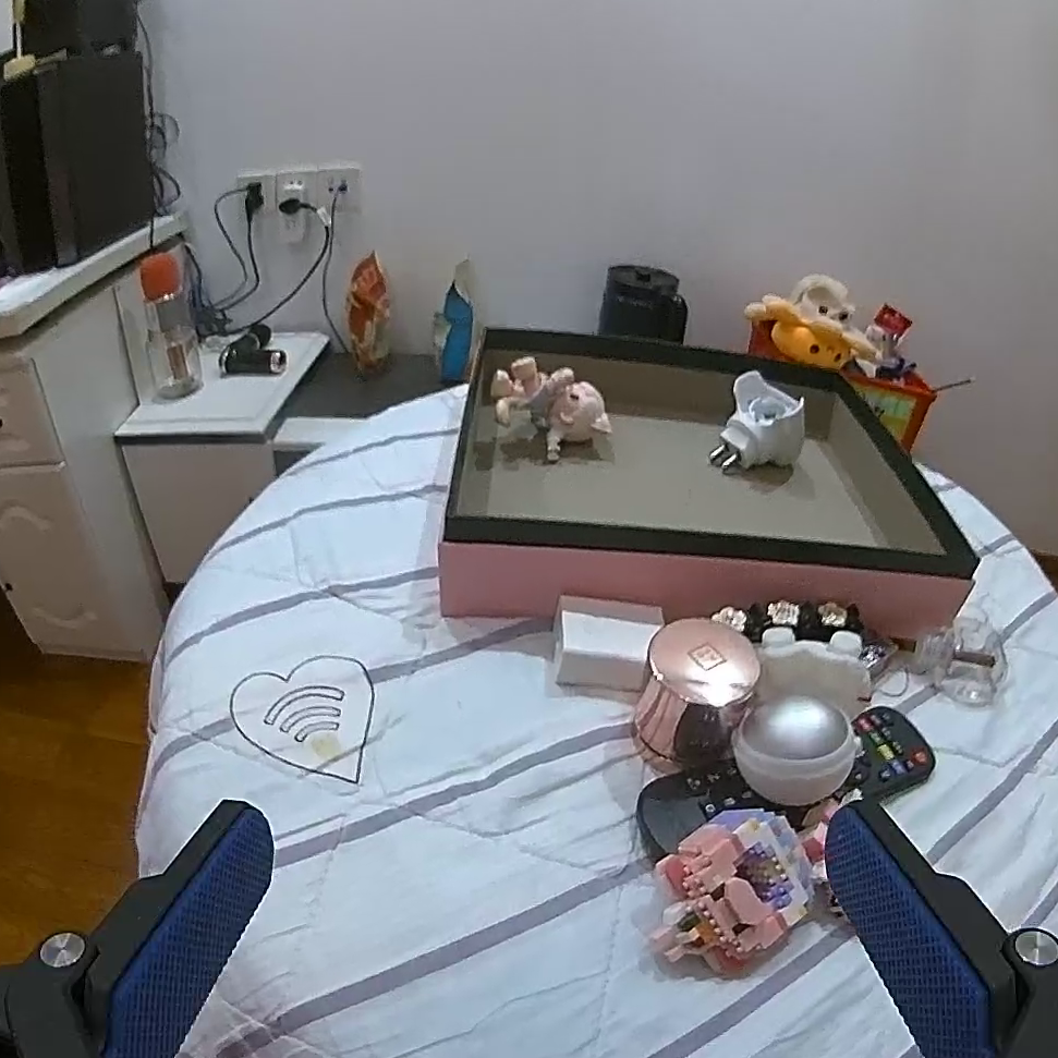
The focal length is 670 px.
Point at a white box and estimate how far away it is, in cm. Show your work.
Location: (598, 635)
Edges: (602, 687), (611, 602)
Size in the image = √((611 - 602)² + (687 - 602)²) = 85 px
Actual size ≈ 4.0 cm
Depth = focal length × actual size / size in the image = 670 × 4.0 / 85 = 31.5 cm
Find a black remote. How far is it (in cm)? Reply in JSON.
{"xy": [895, 758], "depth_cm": 27.0}
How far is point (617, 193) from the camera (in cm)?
104.3
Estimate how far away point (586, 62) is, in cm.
86.7
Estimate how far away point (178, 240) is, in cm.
102.8
